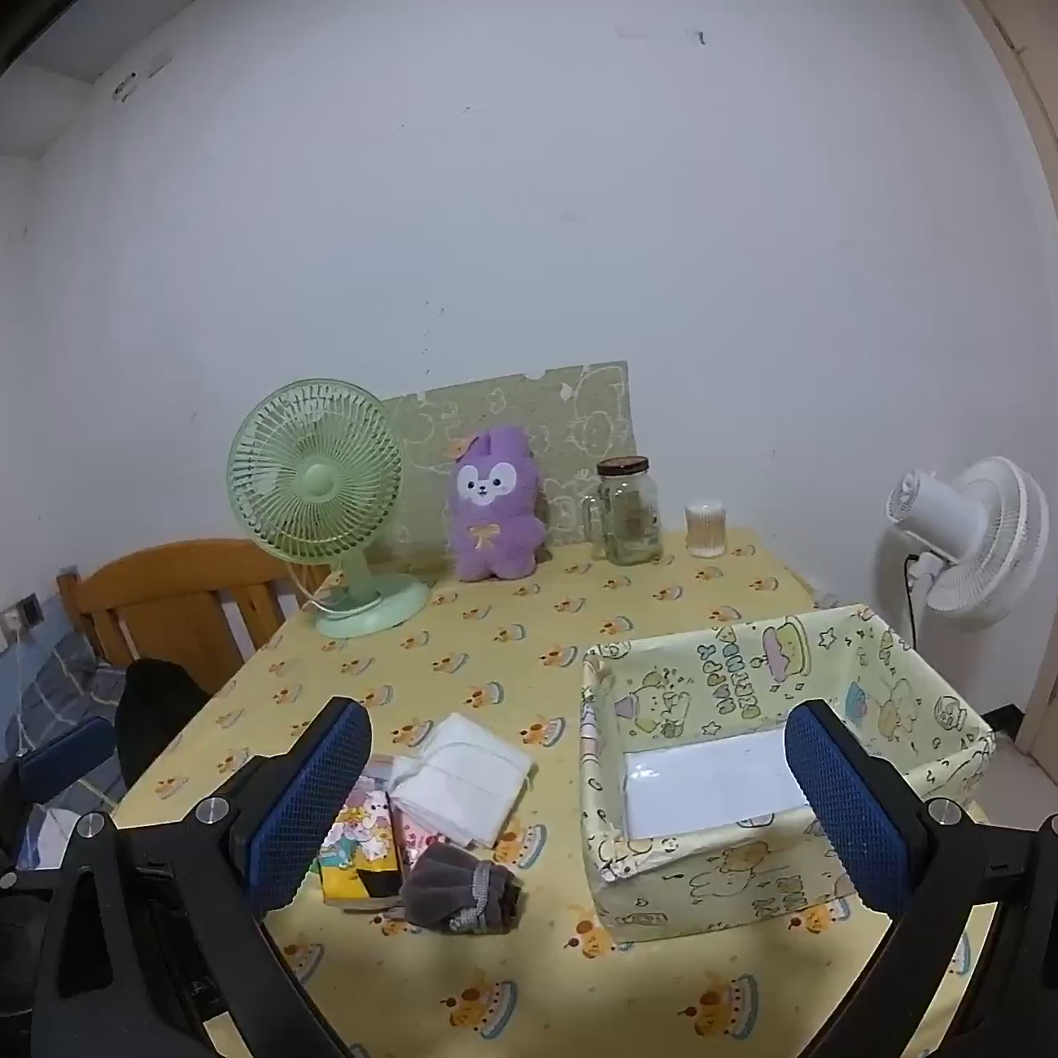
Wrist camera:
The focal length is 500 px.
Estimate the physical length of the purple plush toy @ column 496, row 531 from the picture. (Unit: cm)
It's 22.1 centimetres long.
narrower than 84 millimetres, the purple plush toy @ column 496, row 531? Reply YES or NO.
NO.
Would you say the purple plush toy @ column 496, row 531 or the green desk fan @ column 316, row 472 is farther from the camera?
My answer is the purple plush toy.
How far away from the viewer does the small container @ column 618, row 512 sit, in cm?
The depth is 66.8 centimetres.
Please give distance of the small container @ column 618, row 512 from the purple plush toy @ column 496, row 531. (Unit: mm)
I get 167 millimetres.
